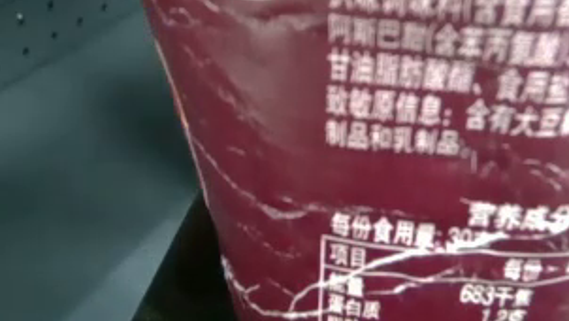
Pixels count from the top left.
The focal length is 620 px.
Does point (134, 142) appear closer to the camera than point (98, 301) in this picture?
no

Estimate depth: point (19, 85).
About 415 millimeters from the camera.

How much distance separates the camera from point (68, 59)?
Depth: 445 millimeters.

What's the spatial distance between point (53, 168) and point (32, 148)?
I'd say 22 millimeters.

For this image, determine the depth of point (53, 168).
Estimated at 370 millimeters.

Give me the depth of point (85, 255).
Estimated at 331 millimeters.

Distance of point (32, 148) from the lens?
Roughly 379 millimeters.

